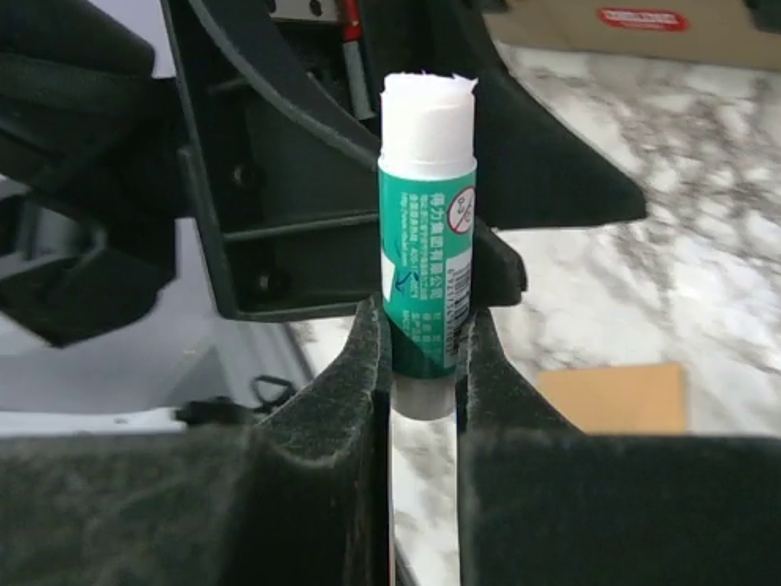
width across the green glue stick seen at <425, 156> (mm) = 18
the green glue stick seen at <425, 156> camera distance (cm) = 11.5
